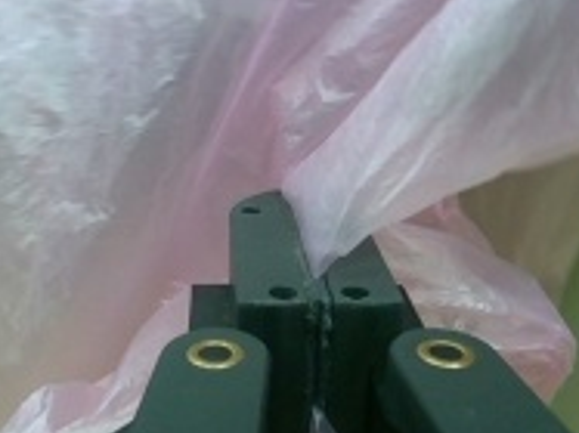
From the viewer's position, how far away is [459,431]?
6.3cm

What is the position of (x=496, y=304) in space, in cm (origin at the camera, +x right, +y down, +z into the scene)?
(3.3, 1.4, 11.0)

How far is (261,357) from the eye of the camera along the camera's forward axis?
2.87 inches

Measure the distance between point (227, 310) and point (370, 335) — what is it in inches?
0.77

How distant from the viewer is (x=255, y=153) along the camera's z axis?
0.15 metres

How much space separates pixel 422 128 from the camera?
0.338ft

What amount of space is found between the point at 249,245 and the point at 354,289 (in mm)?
17

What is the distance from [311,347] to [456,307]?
32 mm

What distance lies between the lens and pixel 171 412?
64mm

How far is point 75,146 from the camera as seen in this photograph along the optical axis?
16.3cm

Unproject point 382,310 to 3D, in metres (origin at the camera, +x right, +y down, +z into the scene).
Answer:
(0.011, 0.012, 0.085)

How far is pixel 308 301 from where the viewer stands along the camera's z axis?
0.274ft

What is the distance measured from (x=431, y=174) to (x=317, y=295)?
29 millimetres

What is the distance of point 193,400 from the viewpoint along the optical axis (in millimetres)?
66

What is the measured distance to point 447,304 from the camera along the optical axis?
107 millimetres

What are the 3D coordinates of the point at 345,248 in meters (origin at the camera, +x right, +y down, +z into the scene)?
(0.008, 0.005, 0.100)
